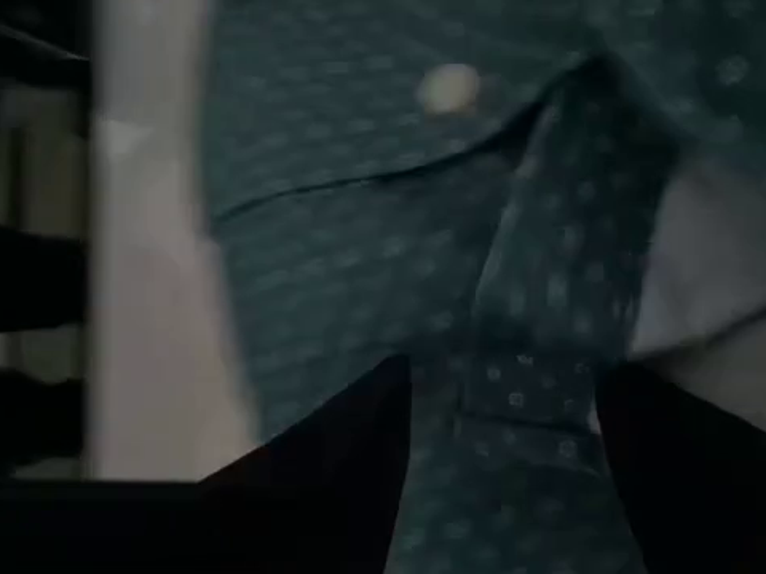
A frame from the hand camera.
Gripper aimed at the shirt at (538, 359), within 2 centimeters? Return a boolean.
true

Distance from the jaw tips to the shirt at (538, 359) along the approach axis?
approximately 0.6 centimeters

